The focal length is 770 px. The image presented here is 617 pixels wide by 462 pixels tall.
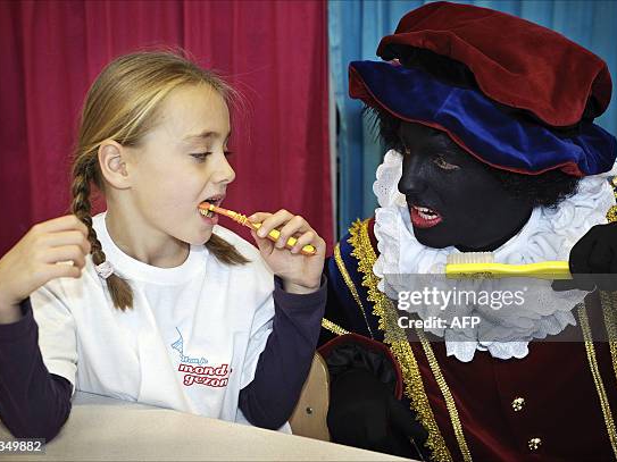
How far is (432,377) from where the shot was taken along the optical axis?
133cm

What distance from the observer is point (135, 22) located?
7.43 feet

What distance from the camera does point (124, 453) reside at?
0.88 meters

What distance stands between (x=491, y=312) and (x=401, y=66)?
0.43 meters

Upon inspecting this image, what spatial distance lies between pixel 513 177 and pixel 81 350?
0.73 meters

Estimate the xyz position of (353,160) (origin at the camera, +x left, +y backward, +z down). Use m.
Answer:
(-0.12, -2.00, -0.18)

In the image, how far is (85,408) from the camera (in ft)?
3.40

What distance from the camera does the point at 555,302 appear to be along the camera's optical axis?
4.02 ft

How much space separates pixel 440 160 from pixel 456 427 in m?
0.46

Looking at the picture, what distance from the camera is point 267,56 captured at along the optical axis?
2.08m

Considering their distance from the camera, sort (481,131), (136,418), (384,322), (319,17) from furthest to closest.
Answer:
(319,17), (384,322), (481,131), (136,418)

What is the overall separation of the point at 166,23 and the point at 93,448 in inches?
62.4

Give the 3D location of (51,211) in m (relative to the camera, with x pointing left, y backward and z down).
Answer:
(0.80, -2.41, -0.06)

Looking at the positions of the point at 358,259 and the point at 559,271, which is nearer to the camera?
the point at 559,271

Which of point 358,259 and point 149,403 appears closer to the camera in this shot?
point 149,403

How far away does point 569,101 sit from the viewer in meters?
1.12

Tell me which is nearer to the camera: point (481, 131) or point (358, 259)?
point (481, 131)

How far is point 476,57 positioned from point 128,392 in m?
0.73

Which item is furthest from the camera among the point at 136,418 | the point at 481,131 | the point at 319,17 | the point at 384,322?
the point at 319,17

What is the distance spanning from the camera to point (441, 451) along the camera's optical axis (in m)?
1.32

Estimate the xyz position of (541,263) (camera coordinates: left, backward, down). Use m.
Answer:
(-0.32, -1.06, 0.05)

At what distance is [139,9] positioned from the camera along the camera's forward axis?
224 cm

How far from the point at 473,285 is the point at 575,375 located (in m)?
0.22
